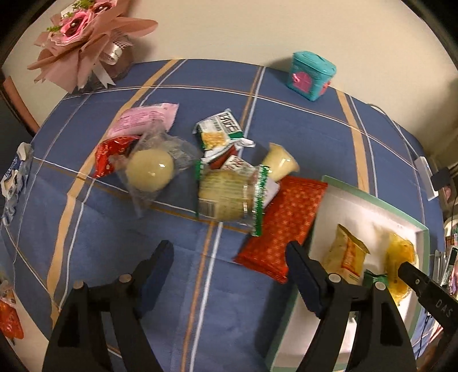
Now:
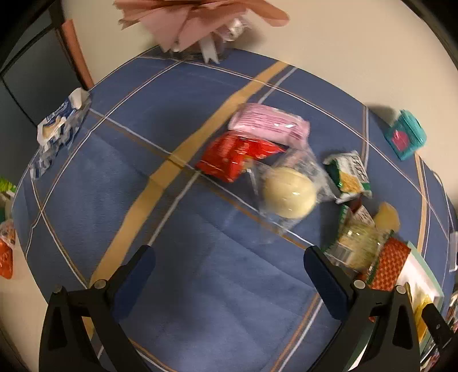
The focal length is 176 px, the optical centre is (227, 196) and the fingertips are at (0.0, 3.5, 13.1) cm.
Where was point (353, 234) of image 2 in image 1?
[209, 184]
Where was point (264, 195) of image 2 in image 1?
[127, 179]
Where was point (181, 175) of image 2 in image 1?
[84, 185]
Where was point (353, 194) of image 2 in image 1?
[218, 148]
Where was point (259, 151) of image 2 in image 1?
[119, 146]
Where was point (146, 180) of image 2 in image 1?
[66, 197]
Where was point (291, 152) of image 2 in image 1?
[144, 136]
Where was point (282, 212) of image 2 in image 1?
[141, 187]
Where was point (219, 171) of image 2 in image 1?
[96, 172]
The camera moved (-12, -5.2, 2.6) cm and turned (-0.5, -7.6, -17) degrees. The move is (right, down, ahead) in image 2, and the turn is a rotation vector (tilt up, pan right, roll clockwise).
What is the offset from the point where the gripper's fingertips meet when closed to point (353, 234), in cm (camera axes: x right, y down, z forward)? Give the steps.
Match in image 1: (209, 184)
Lens distortion: too large to triangulate
Estimated depth ≈ 14.3 cm
Right of the camera ≈ 12.8 cm
Down from the camera ≈ 3.8 cm
Offset = (right, down, depth) - fingertips = (12.8, 3.8, 14.3) - (0.0, 3.5, 13.1) = (12.8, 0.3, 1.2) cm
Would closing now pinch that exact spot? no
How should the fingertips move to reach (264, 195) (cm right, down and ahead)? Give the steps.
Match in image 1: (127, 179)
Lens distortion: too large to triangulate
Estimated depth ≈ 16.5 cm
Right of the camera = (x - centre x) * depth / focal length = (264 - 227) * 16.5 / 176 = 3.5 cm
Down from the camera = (y - centre y) * depth / focal length = (195 - 196) * 16.5 / 176 = -0.1 cm
Offset = (right, down, depth) - fingertips = (3.5, -0.1, 16.5) - (0.0, 3.5, 13.1) = (3.5, -3.6, 3.4) cm
Would closing now pinch that exact spot? no
